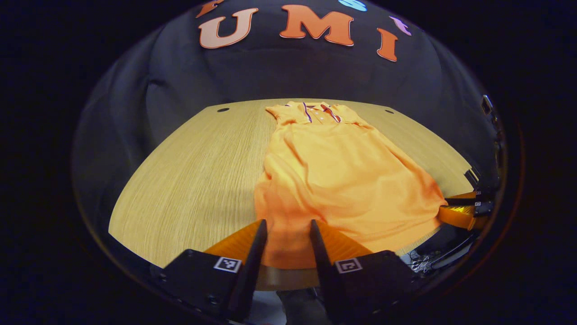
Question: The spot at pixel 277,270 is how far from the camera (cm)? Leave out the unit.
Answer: 11.2

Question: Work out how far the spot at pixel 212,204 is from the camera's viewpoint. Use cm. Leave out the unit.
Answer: 17.5

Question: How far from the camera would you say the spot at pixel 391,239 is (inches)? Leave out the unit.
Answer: 4.8

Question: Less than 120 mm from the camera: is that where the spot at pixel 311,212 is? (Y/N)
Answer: N

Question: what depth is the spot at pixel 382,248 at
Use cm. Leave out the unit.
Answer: 11.5

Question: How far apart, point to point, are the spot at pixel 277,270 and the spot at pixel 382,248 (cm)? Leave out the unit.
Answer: 12.3

